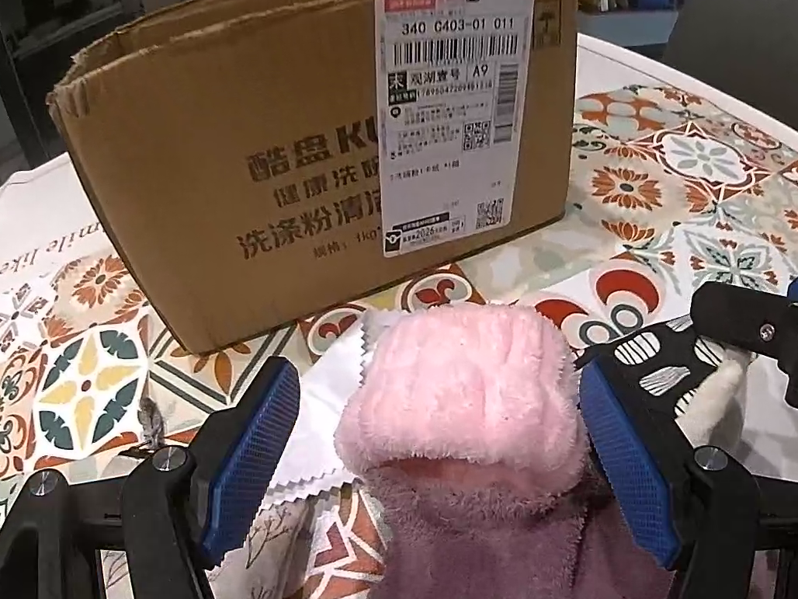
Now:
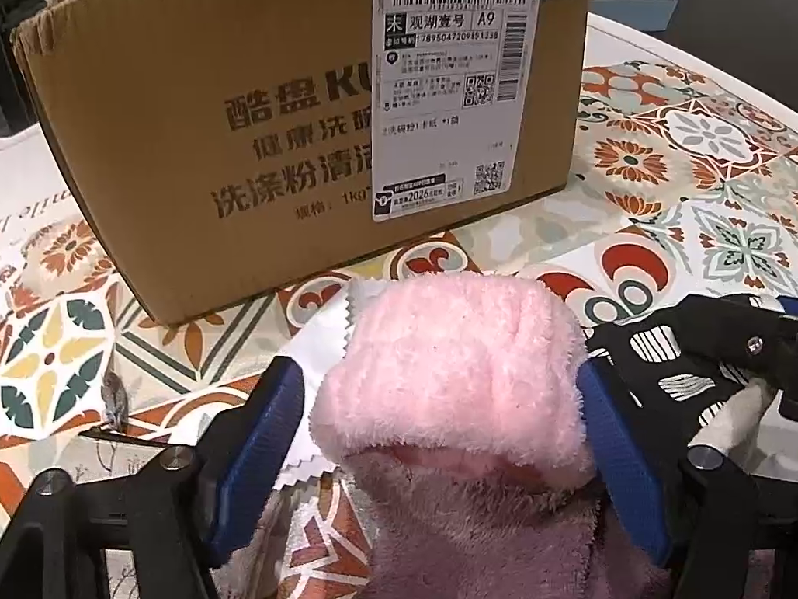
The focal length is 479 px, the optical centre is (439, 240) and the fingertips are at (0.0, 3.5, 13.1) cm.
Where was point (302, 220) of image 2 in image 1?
[319, 258]
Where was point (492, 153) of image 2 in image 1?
[491, 191]
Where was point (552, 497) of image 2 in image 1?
[542, 502]
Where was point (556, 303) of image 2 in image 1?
[547, 326]
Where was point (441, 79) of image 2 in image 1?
[441, 128]
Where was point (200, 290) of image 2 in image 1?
[227, 322]
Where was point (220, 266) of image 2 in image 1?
[245, 300]
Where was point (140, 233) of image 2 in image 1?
[172, 273]
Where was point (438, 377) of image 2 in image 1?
[437, 397]
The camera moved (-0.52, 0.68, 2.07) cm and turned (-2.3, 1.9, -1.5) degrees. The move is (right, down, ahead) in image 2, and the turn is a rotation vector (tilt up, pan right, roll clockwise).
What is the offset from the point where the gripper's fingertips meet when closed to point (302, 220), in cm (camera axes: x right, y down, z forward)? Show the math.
Match in image 1: (319, 258)
Lens distortion: too large to triangulate
Estimated depth ~ 19.3 cm
Right of the camera ~ -5.7 cm
Down from the camera ~ -0.8 cm
From the fingertips = (right, down, depth) - fingertips = (-5.7, -0.8, 19.3) - (0.0, 3.5, 13.1) = (-5.7, -4.3, 6.2) cm
If I closed now, would that point be between the fingertips? no
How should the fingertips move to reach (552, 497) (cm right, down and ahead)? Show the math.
Match in image 1: (542, 502)
Lens distortion: large, but it mostly cancels out here
Corrected for the turn = (542, 502) rotated by (2.3, -1.9, 1.5) degrees = (517, 478)
Shift in x = 517 - 552 = -35 px
Pixels from centre = 517 - 439 = 78 px
Depth = (focal length * move right - pixels from centre * move ahead) / shift = (479 * (-0.52) - 78 * 2.07) / (-35) = (-249.08 - 161.46) / (-35) = -410.54 / (-35) = 11.7 cm
Right of the camera ~ 3.1 cm
Down from the camera ~ 7.2 cm
From the fingertips = (right, down, depth) - fingertips = (3.1, 7.2, 11.7) - (0.0, 3.5, 13.1) = (3.1, 3.7, -1.4) cm
If I closed now, would that point be between the fingertips? no
